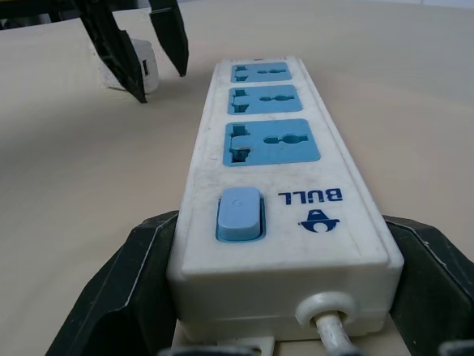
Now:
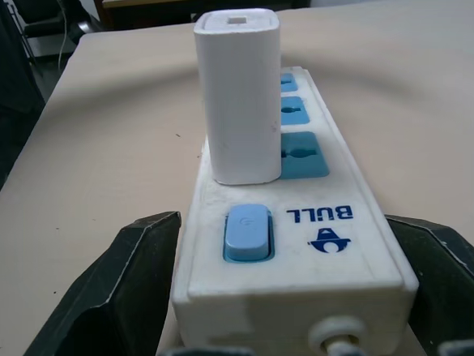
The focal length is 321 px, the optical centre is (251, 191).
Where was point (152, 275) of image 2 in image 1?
on the gripper
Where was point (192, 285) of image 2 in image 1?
moved
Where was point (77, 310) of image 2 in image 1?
on the gripper
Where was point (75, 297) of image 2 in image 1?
on the gripper
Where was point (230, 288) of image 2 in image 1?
moved
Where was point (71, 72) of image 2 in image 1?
out of view
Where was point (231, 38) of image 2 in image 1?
out of view
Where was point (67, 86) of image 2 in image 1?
out of view
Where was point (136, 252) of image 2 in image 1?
on the gripper
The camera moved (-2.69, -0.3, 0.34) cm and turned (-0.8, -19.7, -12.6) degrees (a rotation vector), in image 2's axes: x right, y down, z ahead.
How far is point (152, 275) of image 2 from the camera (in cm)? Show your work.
In image 1: it moves with the camera, so can't triangulate
Depth ≈ 7.5 cm
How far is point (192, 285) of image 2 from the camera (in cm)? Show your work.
In image 1: it moved, so can't triangulate
Depth ≈ 7.1 cm
